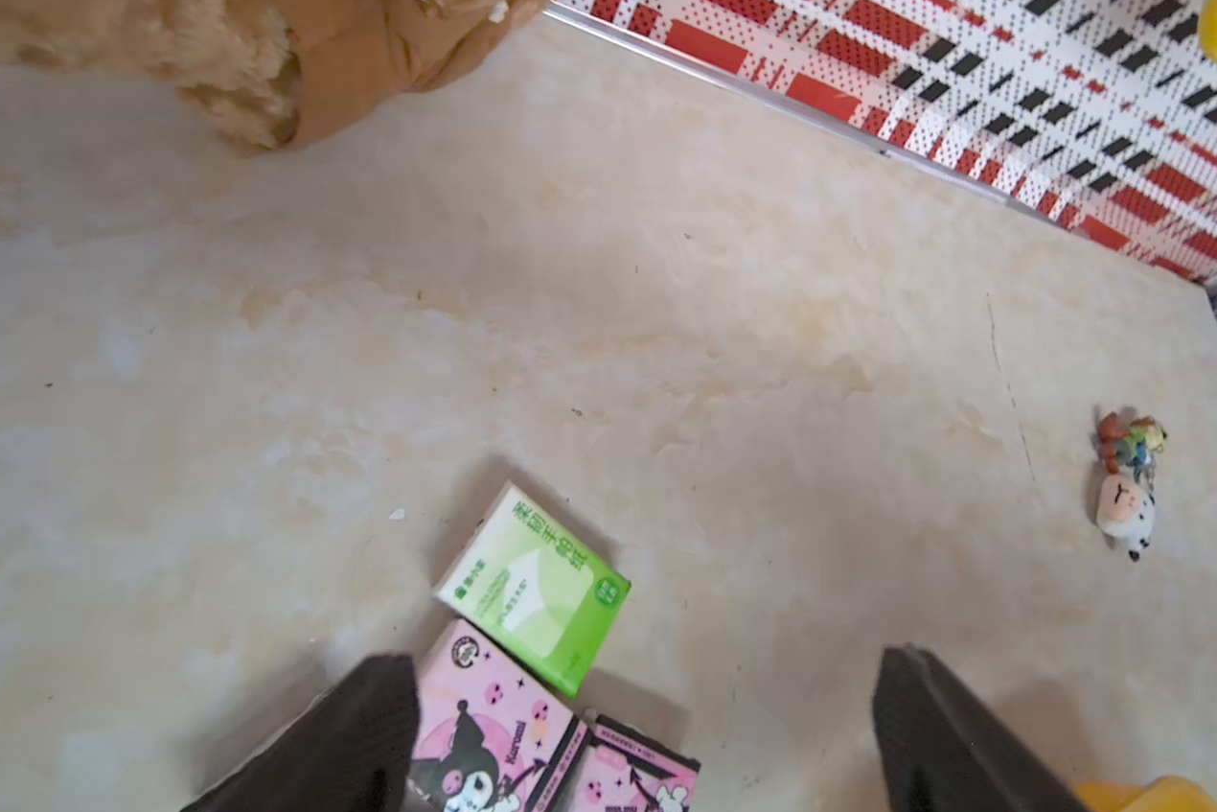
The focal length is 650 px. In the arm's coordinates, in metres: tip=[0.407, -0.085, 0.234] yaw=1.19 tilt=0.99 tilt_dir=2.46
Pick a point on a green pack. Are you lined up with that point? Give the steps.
Green pack: at (536, 588)
Spot straight below the gripper: (435, 667)
Gap right in the picture ≈ 0.038 m
Gap up in the picture ≈ 0.029 m
Picture right, in the arm's axes = (cos(yaw), sin(yaw)) = (cos(1.19), sin(1.19)) = (0.372, 0.928)
Picture up, in the arm's axes = (-sin(yaw), cos(yaw)) = (-0.928, 0.372)
Move = gap right × picture right + gap up × picture up = 0.038 × (0.372, 0.928) + 0.029 × (-0.928, 0.372) = (-0.013, 0.046) m
Target = tip + move = (0.407, -0.085) + (-0.013, 0.046) = (0.394, -0.039) m
Distance to move = √((-0.013)² + 0.046²) = 0.048 m
Lined up (within 0.02 m)? 0.048 ≥ 0.02, so no
